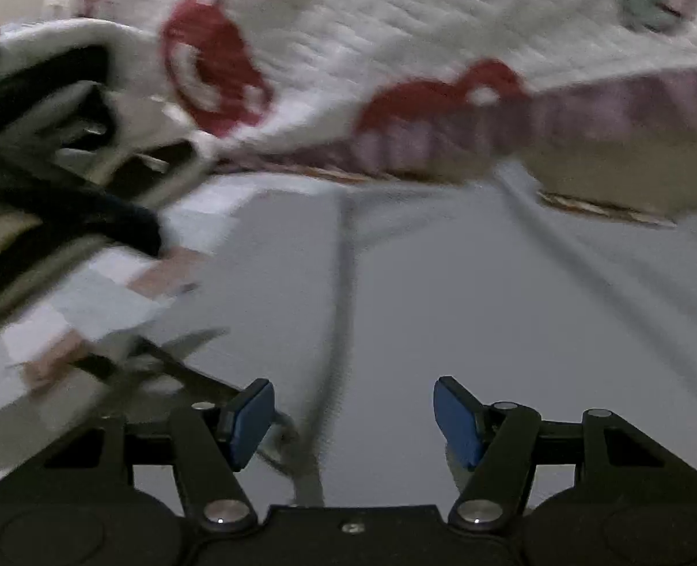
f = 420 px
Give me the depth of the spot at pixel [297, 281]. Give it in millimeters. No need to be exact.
301
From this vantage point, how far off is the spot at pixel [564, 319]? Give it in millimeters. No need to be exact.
220
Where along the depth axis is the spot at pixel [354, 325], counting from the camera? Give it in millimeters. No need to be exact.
249
